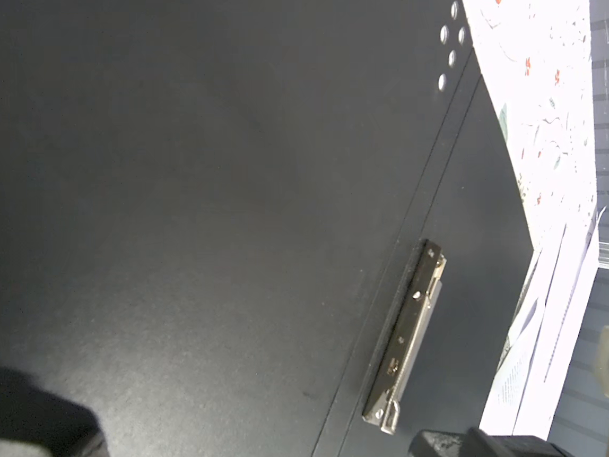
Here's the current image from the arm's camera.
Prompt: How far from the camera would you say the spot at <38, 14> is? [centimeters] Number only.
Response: 7.2

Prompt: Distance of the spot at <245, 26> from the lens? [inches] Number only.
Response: 4.2

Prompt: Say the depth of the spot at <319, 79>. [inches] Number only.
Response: 5.2

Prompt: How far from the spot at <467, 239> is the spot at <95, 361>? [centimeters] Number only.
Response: 23.6

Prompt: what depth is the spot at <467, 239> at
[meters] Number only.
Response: 0.254

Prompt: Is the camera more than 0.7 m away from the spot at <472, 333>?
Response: no

